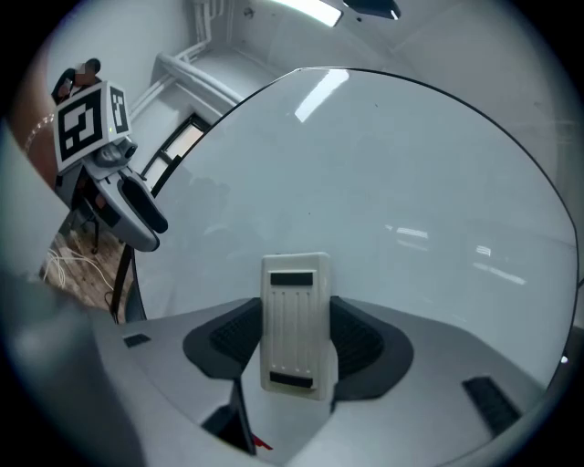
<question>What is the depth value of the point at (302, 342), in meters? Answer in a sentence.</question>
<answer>From where the picture was taken, the point at (302, 342) is about 0.079 meters away.</answer>
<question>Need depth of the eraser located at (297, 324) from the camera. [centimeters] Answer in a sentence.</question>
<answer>The eraser located at (297, 324) is at a depth of 8.4 centimeters.</answer>
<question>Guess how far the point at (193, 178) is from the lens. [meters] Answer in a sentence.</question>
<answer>Along the camera's viewing axis, the point at (193, 178) is 0.258 meters out.</answer>
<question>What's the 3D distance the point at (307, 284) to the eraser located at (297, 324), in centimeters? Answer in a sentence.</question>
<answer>The Euclidean distance from the point at (307, 284) to the eraser located at (297, 324) measures 2.9 centimeters.</answer>
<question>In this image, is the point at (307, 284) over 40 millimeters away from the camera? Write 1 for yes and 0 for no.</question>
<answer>1</answer>
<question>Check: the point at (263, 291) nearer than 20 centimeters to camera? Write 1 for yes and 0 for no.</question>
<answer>1</answer>
